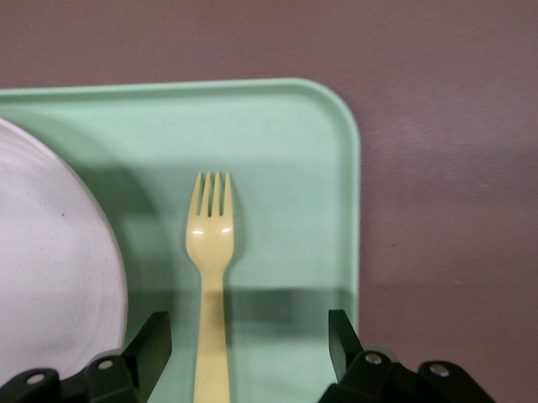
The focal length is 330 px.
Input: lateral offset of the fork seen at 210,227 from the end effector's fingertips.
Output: Left 0.021 meters
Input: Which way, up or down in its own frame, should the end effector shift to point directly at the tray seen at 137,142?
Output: Up
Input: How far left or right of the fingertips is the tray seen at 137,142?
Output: Left 0.062 meters
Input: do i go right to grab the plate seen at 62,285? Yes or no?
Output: No
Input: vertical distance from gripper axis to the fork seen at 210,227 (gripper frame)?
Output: Up 0.046 meters
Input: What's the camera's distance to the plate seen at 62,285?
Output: Approx. 0.185 meters
